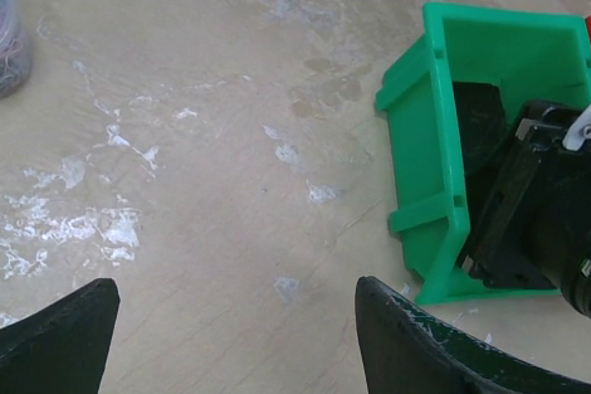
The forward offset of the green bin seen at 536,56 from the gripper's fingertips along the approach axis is 23 cm.
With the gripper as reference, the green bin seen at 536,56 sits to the right.
